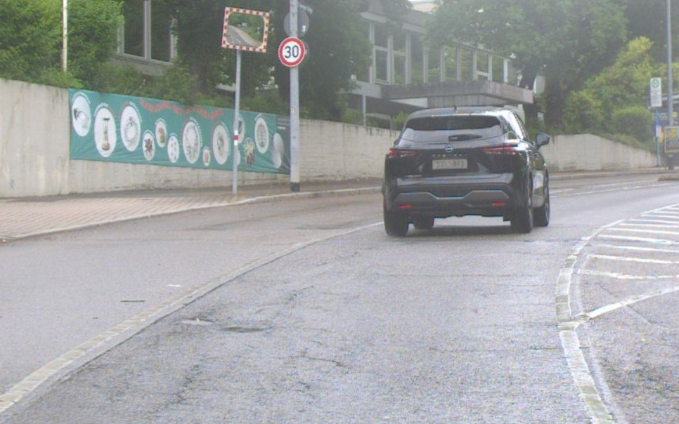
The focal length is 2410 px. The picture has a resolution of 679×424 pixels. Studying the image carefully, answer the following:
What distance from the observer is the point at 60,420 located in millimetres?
12321

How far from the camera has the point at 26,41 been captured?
4691 centimetres

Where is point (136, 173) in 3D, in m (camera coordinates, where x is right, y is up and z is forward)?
(-4.28, 0.81, 50.62)

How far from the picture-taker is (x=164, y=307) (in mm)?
19516

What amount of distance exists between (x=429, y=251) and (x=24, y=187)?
68.5ft

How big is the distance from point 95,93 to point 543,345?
33404mm

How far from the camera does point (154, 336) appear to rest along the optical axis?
16.9 m

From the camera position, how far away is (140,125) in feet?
167

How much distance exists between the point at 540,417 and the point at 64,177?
1408 inches

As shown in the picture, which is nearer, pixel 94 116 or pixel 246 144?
pixel 94 116

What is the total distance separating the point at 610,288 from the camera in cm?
2082

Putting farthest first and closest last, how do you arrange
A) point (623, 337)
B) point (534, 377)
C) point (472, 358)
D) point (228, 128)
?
point (228, 128), point (623, 337), point (472, 358), point (534, 377)

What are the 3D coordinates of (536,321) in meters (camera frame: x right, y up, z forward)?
(1.49, -0.82, 18.25)

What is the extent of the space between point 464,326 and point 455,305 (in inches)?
72.1

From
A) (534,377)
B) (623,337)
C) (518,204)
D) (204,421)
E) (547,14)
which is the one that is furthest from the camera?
(547,14)

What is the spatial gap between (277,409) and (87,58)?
37.4 meters

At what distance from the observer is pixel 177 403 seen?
1315 centimetres

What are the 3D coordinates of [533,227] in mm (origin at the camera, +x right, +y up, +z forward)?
(2315, -183, 28863)

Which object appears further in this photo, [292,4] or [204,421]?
[292,4]

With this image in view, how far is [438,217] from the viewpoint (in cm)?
2920

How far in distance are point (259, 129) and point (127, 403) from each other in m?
43.9

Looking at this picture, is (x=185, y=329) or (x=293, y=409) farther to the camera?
(x=185, y=329)

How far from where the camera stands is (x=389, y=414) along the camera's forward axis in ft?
41.0
